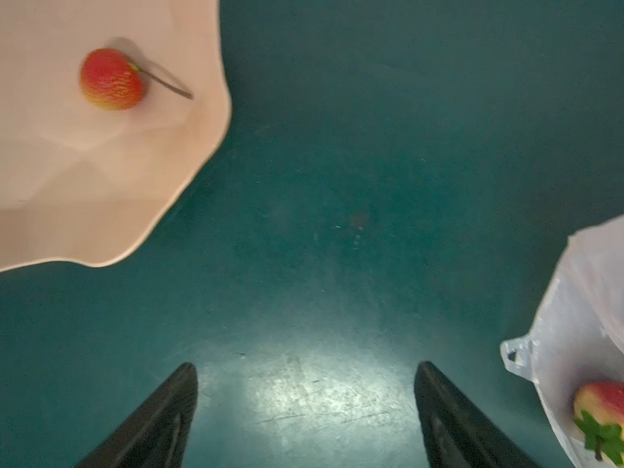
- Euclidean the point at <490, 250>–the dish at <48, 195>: 37.2 cm
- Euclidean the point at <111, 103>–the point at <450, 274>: 31.0 cm
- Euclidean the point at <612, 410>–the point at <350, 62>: 37.5 cm
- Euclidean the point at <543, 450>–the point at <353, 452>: 21.0 cm
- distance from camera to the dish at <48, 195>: 18.6 cm
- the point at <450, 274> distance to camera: 26.3 cm
